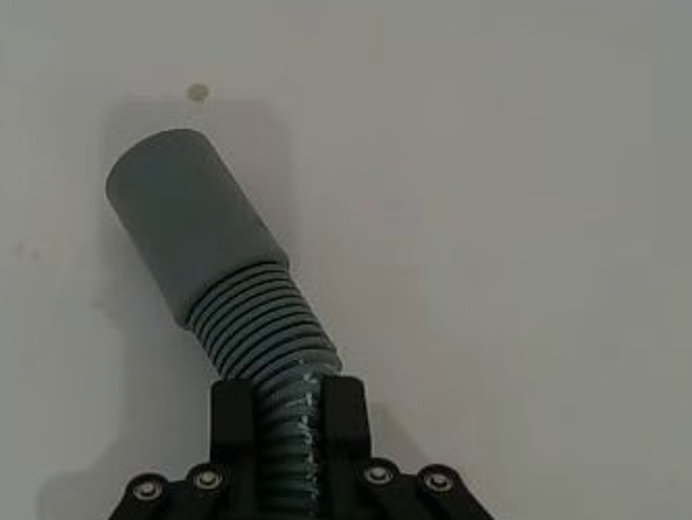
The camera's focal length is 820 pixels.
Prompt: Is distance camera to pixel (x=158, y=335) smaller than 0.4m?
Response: yep

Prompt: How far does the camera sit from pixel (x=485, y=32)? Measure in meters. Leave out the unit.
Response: 0.221

